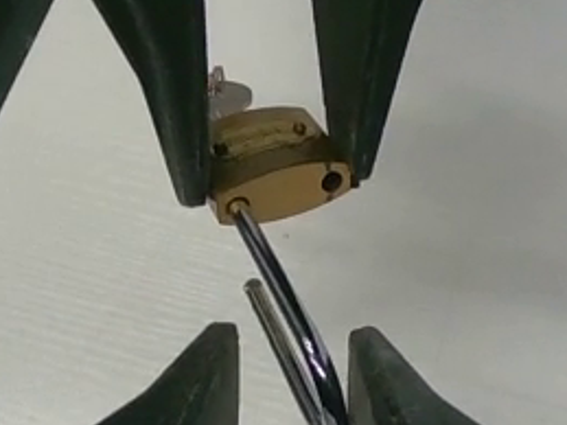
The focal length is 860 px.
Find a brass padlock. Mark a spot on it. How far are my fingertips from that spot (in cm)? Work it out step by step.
Where the fingertips would meet: pixel (290, 349), depth ≈ 14.9 cm
Brass padlock: pixel (279, 167), depth ≈ 17.6 cm
Ahead = object depth - fingertip depth = 17.6 - 14.9 = 2.7 cm
Right of the fingertips ≈ -0.2 cm
Down from the fingertips ≈ -3.4 cm
Distance = √(ahead² + right² + down²) = √(2.7² + (-0.2)² + (-3.4)²) = 4.3 cm
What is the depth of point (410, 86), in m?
0.34
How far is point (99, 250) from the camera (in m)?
0.32
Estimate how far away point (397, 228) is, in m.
0.32
